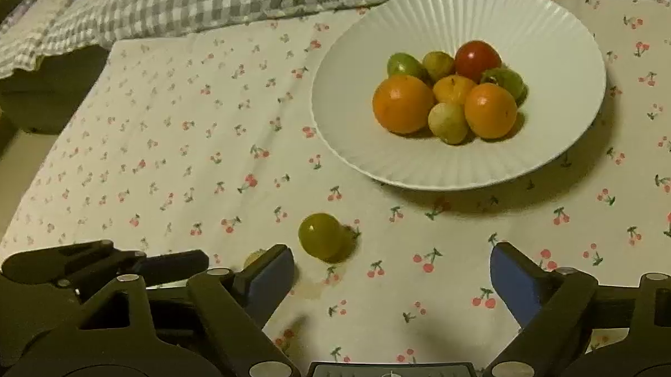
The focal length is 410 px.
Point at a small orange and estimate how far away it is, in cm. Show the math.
Pixel: (402, 100)
Edge pixels: (392, 132), (411, 77)
Size in the image = √((411 − 392)² + (132 − 77)²) = 58 px
Real size ≈ 3.9 cm
Depth = focal length × real size / size in the image = 410 × 3.9 / 58 = 27.6 cm
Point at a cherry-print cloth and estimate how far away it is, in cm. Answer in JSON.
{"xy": [193, 144], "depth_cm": 35.6}
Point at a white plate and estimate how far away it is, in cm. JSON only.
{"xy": [538, 37], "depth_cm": 30.1}
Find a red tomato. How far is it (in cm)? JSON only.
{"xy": [476, 57], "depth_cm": 29.0}
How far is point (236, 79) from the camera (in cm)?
39.8
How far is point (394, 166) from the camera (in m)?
0.251
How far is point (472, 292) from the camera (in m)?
0.221
